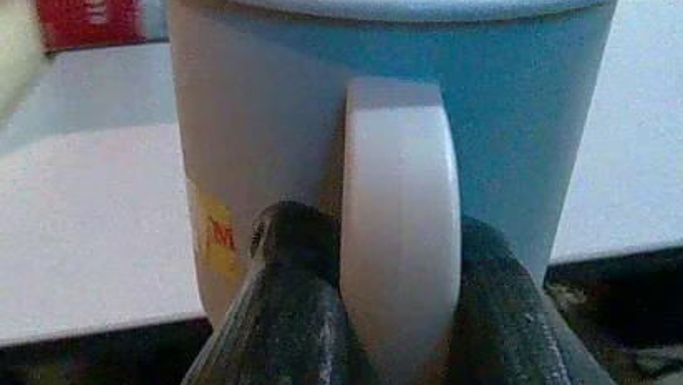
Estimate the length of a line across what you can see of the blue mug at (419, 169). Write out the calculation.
Real size ~ 7.1 cm
Edge pixels: (176, 91), (558, 215)
Size in the image = sqrt((558 - 176)**2 + (215 - 91)**2) = 402 px
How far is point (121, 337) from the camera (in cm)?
35.3
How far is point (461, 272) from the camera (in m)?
0.075
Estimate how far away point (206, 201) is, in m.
0.120
